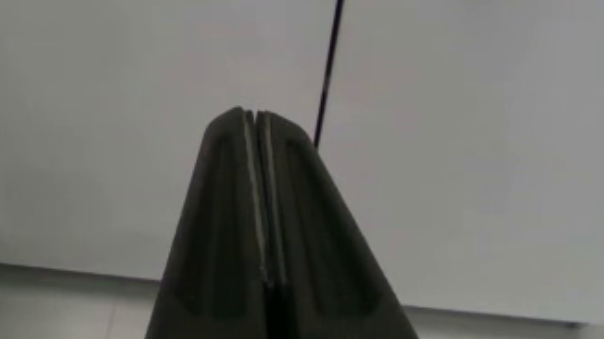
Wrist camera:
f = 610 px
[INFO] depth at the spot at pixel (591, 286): 63 centimetres
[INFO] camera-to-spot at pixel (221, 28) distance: 38 centimetres
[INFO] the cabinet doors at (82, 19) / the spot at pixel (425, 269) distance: 40 centimetres
